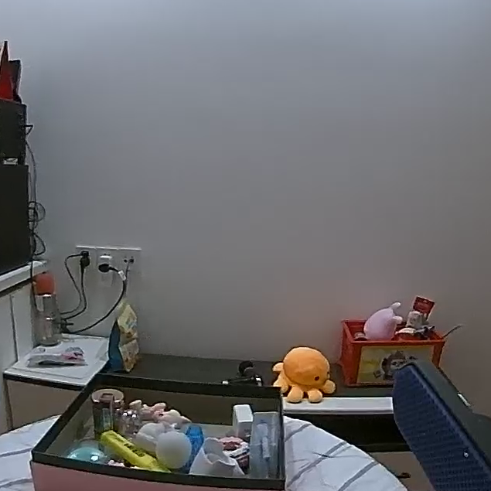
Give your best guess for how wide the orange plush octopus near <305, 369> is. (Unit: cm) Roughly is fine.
16 cm

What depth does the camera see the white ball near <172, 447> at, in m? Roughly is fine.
0.51 m

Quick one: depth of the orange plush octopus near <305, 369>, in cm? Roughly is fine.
135 cm

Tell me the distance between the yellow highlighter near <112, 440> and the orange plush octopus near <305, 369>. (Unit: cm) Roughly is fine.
95 cm

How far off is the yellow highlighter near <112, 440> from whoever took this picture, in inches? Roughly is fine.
21 in

